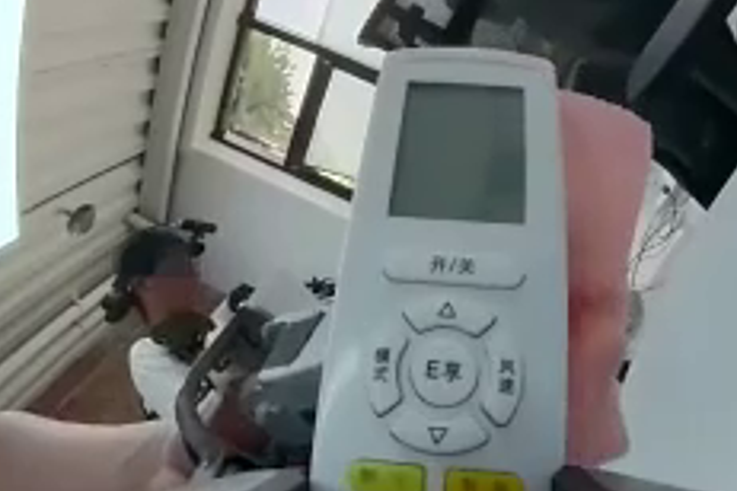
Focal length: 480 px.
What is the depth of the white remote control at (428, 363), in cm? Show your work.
Actual size ~ 4.8 cm
Edges: (327, 356), (562, 374)
Size in the image = sqrt((562 - 327)**2 + (374 - 356)**2) = 236 px
Distance from the camera = focal length * actual size / size in the image = 480 * 4.8 / 236 = 9.8 cm
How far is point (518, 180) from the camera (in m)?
0.103
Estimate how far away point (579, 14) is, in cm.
88.5
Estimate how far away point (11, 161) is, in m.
1.664
